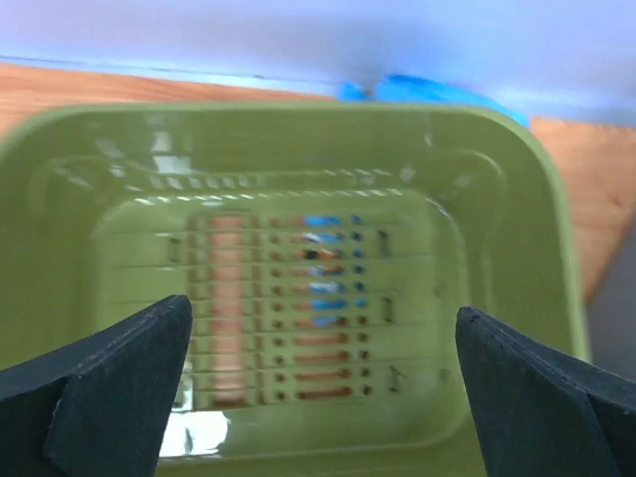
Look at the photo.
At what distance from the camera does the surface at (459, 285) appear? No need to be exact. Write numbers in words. seventeen inches
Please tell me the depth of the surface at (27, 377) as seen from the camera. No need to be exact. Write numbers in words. three inches
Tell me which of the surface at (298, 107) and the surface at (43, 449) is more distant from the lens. the surface at (298, 107)
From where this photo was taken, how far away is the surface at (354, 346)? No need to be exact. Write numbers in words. seventeen inches
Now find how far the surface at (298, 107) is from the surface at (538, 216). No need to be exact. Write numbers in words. seven inches
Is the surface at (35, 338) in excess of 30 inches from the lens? no
